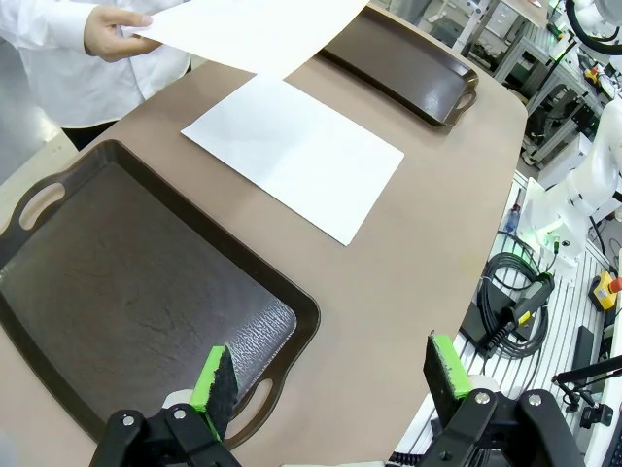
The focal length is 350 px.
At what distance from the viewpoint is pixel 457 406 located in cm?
9.2

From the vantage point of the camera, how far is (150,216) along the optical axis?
1.382ft

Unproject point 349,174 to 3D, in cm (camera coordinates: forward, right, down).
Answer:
(52.5, 6.1, -9.5)

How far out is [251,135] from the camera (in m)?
0.52

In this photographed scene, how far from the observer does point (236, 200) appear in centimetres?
46.4

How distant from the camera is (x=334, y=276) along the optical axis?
1.473ft

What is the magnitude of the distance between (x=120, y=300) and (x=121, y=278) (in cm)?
2.7

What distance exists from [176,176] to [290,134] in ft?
0.61

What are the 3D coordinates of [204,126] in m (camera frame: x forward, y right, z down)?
(0.504, -0.159, -0.169)

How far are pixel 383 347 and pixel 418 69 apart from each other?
1.971 ft

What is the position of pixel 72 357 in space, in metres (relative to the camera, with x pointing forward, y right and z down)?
(0.325, -0.273, 0.138)

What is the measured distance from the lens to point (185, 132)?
0.49 m

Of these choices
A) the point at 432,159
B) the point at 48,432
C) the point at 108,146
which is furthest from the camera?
the point at 432,159

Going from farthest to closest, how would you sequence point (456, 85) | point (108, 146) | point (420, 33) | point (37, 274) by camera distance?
point (420, 33), point (456, 85), point (108, 146), point (37, 274)

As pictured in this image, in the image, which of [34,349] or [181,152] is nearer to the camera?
[34,349]

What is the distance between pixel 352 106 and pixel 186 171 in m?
0.32

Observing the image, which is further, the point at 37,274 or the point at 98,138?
the point at 98,138

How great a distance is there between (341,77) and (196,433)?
66.0 cm

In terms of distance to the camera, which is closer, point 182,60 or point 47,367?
point 47,367

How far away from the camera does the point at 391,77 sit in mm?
656

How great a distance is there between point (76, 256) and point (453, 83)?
80.2 cm

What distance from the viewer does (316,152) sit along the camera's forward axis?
20.87 inches

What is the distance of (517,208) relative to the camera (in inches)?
31.20
